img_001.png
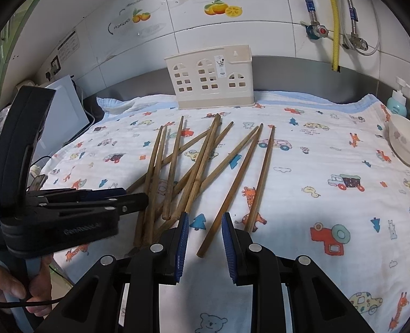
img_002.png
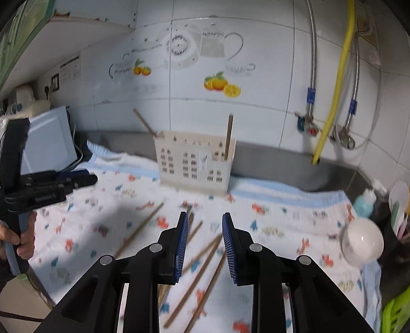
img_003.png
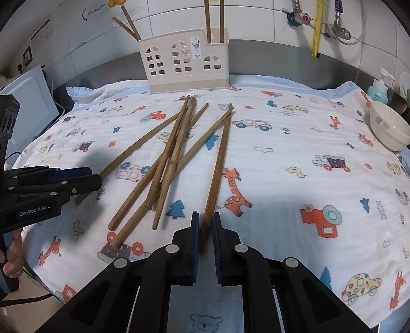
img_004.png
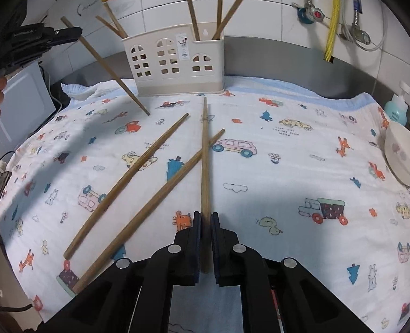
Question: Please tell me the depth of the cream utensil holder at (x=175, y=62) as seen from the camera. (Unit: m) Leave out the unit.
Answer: 0.259

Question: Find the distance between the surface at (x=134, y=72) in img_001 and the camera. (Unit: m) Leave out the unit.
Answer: 0.466

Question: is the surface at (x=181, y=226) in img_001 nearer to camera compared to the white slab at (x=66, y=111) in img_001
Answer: yes

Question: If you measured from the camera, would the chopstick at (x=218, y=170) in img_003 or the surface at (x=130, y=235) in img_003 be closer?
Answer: surface at (x=130, y=235) in img_003

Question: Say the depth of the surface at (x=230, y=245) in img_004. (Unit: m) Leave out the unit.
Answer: 0.083

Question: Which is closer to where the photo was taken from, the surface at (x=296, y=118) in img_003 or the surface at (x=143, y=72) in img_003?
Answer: surface at (x=296, y=118) in img_003

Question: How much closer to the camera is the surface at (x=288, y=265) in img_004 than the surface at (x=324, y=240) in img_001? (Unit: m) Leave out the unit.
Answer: 0.050

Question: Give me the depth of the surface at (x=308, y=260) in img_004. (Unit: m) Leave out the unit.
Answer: 0.094

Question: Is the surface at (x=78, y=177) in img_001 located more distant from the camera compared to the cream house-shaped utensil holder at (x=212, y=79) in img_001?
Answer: no

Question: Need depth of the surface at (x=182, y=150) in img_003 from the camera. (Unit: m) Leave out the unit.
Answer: 0.193

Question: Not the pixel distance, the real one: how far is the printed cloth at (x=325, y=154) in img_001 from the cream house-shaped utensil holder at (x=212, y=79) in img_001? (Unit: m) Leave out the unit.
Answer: 0.271

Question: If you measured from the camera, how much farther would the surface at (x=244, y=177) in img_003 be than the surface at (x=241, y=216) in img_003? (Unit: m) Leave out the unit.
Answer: 0.029

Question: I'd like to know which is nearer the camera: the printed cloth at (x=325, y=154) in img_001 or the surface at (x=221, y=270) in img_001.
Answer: surface at (x=221, y=270) in img_001

